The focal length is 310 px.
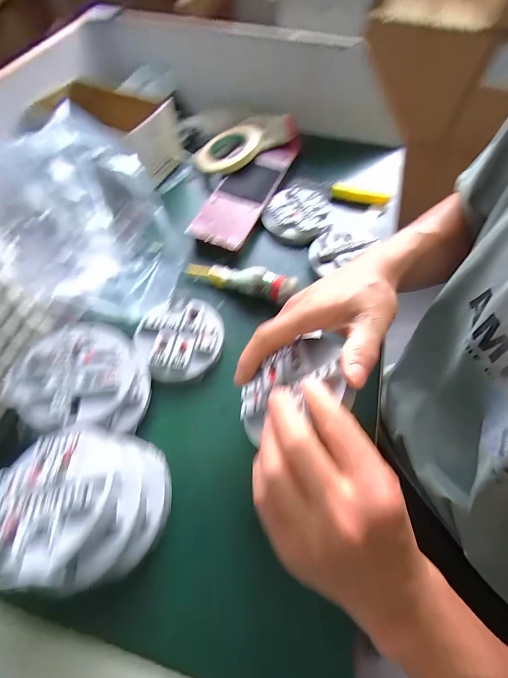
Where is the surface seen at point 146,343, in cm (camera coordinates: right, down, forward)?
(-12.6, 0.6, 36.0)

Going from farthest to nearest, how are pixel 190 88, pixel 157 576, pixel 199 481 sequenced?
pixel 190 88, pixel 199 481, pixel 157 576

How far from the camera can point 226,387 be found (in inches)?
16.19

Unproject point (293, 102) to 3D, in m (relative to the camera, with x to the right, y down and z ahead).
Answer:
(0.074, -0.448, 0.582)

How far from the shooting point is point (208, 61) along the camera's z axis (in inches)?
21.98

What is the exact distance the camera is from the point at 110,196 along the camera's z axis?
421 mm

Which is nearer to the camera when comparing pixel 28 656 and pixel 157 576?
pixel 28 656

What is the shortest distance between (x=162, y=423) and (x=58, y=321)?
0.171 meters

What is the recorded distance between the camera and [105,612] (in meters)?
0.269

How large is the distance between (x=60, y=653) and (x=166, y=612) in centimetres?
8.3

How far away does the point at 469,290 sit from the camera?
264mm

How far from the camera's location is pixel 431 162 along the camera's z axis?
4.111 ft

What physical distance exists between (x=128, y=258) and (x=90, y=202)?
0.085 m

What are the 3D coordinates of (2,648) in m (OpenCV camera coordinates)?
(-0.199, 0.245, 0.243)

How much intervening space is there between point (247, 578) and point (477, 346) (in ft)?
1.027

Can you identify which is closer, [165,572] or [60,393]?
[60,393]

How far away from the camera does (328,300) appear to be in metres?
0.254

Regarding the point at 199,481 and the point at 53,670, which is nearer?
the point at 53,670

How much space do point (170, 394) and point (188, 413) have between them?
0.115ft

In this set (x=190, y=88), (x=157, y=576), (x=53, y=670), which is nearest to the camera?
(x=53, y=670)

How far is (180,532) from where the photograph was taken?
34.1cm

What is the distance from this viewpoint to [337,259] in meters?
0.425

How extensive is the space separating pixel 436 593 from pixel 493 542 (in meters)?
0.099
